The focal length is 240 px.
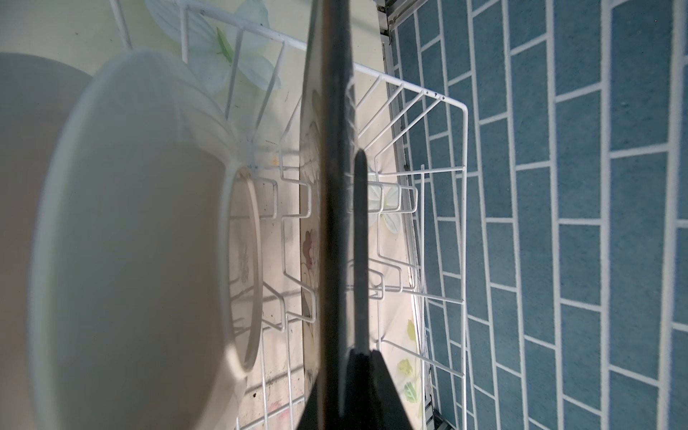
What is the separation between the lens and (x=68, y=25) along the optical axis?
0.17 meters

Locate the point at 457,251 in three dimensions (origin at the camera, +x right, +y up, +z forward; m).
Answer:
(0.177, -0.041, 0.398)

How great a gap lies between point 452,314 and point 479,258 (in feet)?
0.39

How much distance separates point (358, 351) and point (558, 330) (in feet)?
1.21

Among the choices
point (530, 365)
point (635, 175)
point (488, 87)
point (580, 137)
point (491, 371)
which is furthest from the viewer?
point (491, 371)

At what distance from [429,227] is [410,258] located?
0.07 metres

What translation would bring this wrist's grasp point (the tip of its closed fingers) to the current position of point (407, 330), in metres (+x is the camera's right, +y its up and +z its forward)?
(0.094, -0.108, 0.295)

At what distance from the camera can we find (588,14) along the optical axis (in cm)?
23.6

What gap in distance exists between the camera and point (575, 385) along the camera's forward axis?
30.0 centimetres

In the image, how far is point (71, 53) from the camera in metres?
0.17

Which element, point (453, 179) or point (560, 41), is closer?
point (560, 41)

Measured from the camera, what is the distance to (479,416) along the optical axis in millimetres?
426

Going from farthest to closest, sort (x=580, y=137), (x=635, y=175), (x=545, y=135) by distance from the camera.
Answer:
(x=545, y=135), (x=580, y=137), (x=635, y=175)

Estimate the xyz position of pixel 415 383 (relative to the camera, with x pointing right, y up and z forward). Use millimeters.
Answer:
(107, -243, 396)

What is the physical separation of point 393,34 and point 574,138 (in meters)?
0.31

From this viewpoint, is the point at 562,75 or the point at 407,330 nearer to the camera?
the point at 562,75

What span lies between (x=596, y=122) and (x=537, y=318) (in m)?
0.23

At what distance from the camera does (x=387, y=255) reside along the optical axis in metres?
0.36

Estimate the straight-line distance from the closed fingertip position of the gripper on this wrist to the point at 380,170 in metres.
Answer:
0.28

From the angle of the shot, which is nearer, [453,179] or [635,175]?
[635,175]

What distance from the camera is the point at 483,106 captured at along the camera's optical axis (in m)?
0.32

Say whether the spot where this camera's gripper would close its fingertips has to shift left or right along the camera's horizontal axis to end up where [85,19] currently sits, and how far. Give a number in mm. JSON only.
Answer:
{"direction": "left", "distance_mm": 188}

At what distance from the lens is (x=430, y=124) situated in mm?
391

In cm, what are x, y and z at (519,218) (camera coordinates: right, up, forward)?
(22.0, 0.9, 31.4)

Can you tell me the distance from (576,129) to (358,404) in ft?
1.10

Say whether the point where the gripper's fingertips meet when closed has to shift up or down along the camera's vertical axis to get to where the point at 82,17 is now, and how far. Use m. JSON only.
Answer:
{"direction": "up", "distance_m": 0.189}

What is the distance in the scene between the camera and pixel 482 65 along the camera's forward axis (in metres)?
0.32
